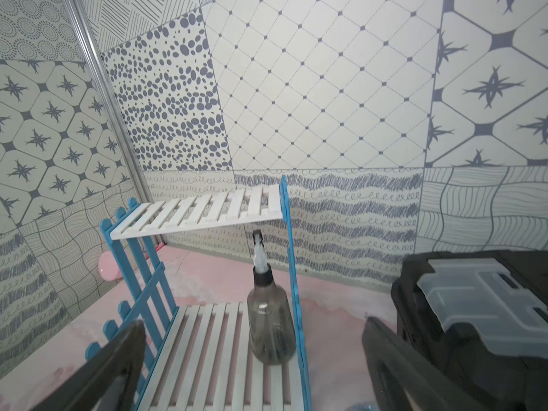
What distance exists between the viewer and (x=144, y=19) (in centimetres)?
51.8

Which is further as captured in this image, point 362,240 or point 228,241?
point 228,241

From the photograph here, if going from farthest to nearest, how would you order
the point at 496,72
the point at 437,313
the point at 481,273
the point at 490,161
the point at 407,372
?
the point at 490,161
the point at 496,72
the point at 481,273
the point at 437,313
the point at 407,372

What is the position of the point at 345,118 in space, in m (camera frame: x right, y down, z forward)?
(0.133, -0.155, 0.453)

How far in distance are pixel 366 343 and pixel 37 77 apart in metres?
0.825

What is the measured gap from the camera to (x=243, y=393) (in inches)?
14.74

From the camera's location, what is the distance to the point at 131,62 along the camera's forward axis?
22.95 inches

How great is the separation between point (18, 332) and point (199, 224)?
59.7 centimetres

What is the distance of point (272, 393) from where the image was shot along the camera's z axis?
0.372m

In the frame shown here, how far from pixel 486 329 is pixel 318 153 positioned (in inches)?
13.73

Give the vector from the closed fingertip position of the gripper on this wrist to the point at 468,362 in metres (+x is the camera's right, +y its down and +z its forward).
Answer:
(0.194, 0.092, 0.150)

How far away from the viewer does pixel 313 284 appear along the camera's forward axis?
0.585 meters

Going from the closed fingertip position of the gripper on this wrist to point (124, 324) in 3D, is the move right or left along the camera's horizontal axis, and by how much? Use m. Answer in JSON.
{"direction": "left", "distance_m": 0.235}

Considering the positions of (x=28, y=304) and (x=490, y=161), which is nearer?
(x=490, y=161)

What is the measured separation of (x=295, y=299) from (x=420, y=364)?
0.917 ft

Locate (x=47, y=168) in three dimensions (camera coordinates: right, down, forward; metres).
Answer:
(-0.586, -0.090, 0.535)

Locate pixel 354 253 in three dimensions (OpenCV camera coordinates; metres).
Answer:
(0.187, 0.106, 0.572)

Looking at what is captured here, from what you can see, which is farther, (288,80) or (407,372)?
(288,80)

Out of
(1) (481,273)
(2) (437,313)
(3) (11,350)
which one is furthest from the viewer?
(3) (11,350)

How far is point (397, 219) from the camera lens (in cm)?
50.0

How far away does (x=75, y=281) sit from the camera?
2.000 ft

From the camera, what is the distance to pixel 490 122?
1.268 ft

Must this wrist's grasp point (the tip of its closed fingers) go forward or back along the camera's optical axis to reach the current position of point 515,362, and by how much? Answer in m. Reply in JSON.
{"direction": "forward", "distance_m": 0.138}

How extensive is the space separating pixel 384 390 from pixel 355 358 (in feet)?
1.324

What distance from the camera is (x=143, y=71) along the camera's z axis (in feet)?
1.904

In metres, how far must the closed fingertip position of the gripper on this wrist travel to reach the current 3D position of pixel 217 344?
0.423

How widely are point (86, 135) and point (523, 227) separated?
1.004m
